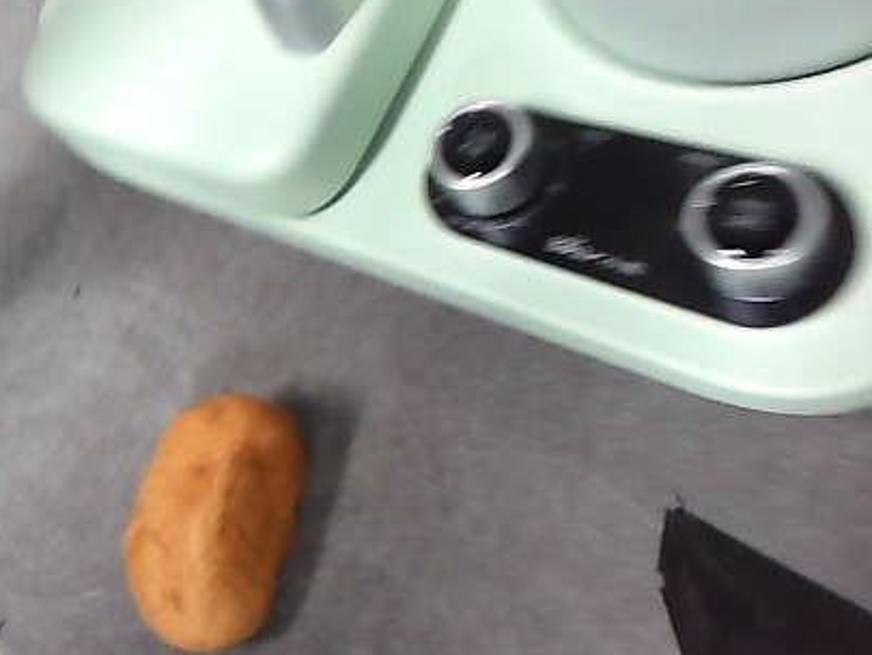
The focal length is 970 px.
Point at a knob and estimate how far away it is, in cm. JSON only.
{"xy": [756, 220], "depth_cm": 26.0}
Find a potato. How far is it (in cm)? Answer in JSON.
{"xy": [212, 526], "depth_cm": 33.3}
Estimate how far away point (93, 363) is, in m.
0.453
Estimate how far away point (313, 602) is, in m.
0.358
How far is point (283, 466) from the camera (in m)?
0.354
